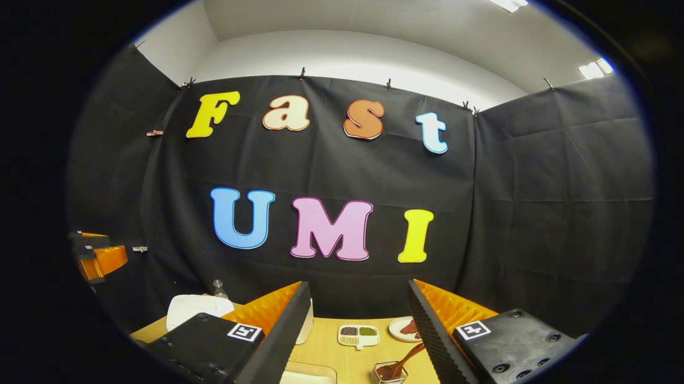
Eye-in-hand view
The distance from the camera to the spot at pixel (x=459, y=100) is 115.5 cm.
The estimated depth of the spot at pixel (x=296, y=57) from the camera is 99.7 cm.
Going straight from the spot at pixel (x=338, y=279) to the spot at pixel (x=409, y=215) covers 48.2 cm.
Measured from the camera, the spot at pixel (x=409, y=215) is 90.1 cm away.
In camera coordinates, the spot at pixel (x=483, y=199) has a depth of 88.1 cm.
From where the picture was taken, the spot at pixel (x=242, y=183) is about 86.4 cm away.
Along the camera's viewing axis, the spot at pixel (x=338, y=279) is 84.2 cm out.
